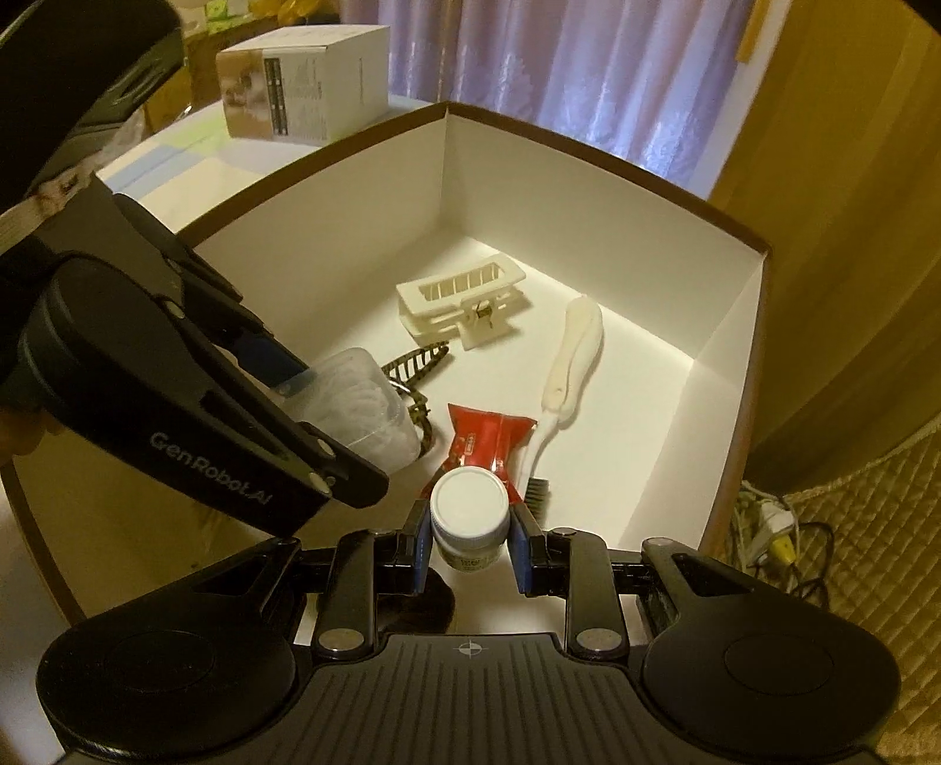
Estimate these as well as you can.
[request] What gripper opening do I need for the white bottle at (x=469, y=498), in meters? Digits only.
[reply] 0.022
